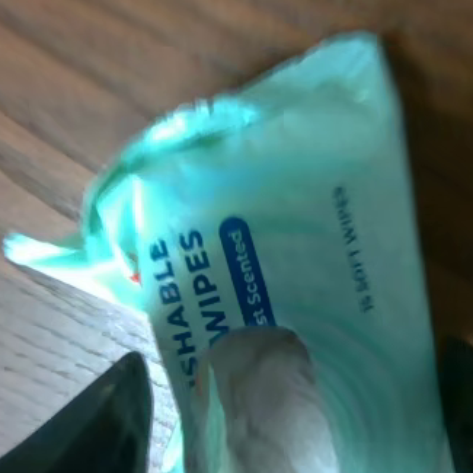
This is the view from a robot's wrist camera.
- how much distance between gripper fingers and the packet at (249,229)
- roughly 3.4 centimeters
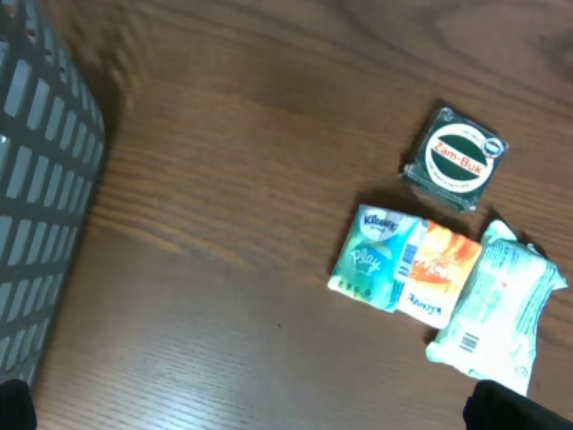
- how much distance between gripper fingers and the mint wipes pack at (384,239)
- roughly 27.1 centimeters
